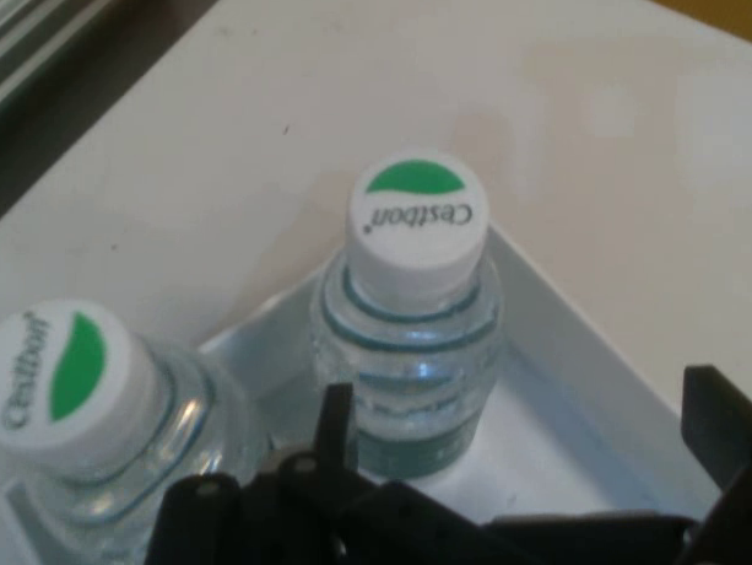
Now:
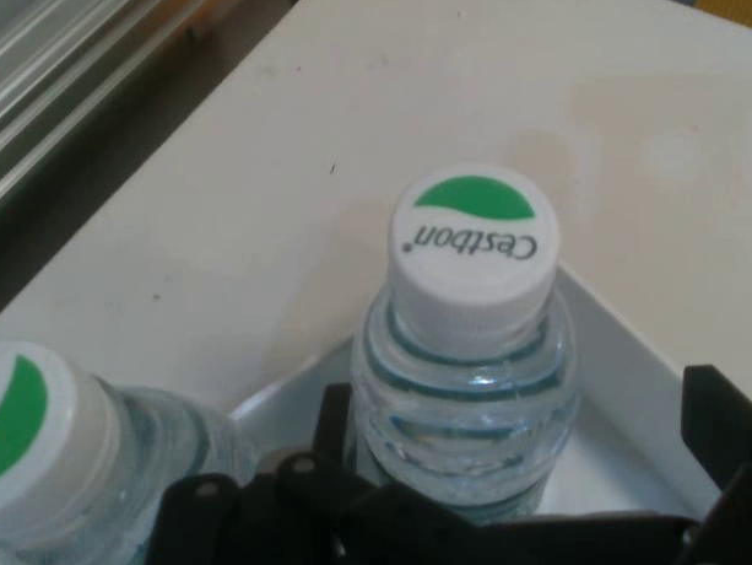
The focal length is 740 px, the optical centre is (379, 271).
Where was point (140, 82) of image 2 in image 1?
[92, 36]
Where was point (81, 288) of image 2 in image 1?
[41, 237]
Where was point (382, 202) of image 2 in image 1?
[332, 163]
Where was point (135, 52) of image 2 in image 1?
[87, 5]
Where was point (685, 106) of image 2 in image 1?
[613, 81]
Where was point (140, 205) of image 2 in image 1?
[97, 159]
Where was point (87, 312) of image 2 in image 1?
[47, 261]
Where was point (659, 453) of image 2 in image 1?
[574, 393]
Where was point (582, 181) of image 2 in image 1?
[517, 148]
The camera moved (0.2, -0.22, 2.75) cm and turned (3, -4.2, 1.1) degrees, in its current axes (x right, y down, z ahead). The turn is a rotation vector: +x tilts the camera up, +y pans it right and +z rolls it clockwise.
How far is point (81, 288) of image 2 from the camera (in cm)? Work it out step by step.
Match in image 1: (41, 237)
Lens distortion: small
With the camera's turn undone = (41, 237) rotated by (-3, 4.2, -1.1) degrees = (105, 282)
Shift in x = 105 − 81 = 24 px
Pixels from centre = 105 − 379 = -274 px
Depth = (focal length × move right − pixels from centre × move ahead) / shift = (740 × 0.2 − (-274) × 2.75) / 24 = (148 − (-753.5)) / 24 = 901.5 / 24 = 37.6 cm
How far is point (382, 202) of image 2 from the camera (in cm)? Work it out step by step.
Match in image 1: (332, 163)
Lens distortion: small
With the camera's turn undone = (332, 163) rotated by (-3, 4.2, -1.1) degrees = (385, 203)
Shift in x = 385 − 382 = 3 px, too small to triangulate
Depth by eye ≈ 38.3 cm
